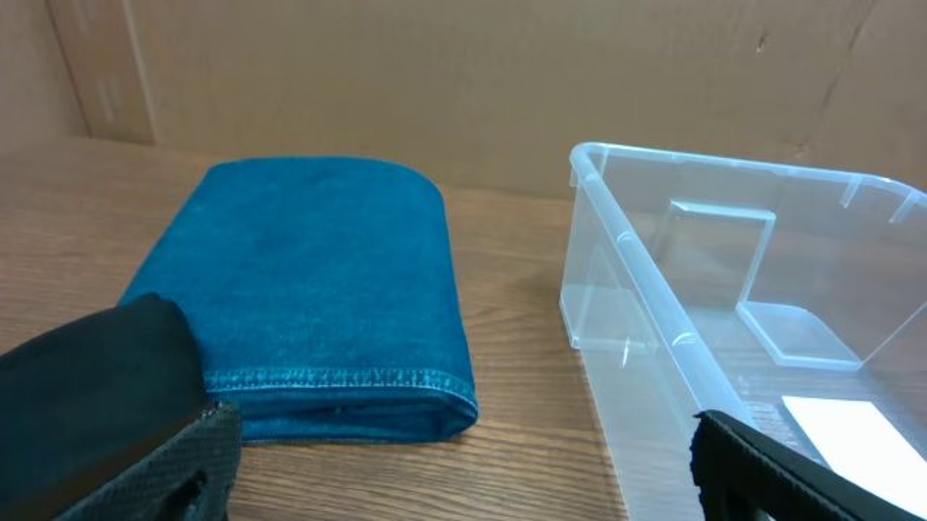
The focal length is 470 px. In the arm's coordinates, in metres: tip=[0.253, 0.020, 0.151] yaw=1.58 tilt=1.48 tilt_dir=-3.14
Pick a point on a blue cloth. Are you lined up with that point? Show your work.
Blue cloth: at (297, 259)
Where the gripper would land if it went straight down: below the image
Gap right in the image ≈ -0.106 m
Gap up in the image ≈ 0.214 m
Image right, in the arm's axes = (cos(yaw), sin(yaw)) = (cos(1.58), sin(1.58)) = (-0.009, 1.000)
Image up, in the arm's axes = (-sin(yaw), cos(yaw)) = (-1.000, -0.009)
Move = gap right · image right + gap up · image up = -0.106 · (-0.009, 1.000) + 0.214 · (-1.000, -0.009) = (-0.213, -0.108) m
New position = tip + move = (0.253, 0.020) + (-0.213, -0.108) = (0.040, -0.088) m
Distance to move = √((-0.213)² + (-0.108)²) = 0.239 m
Lined up (within 0.02 m)? 0.239 ≥ 0.02, so no
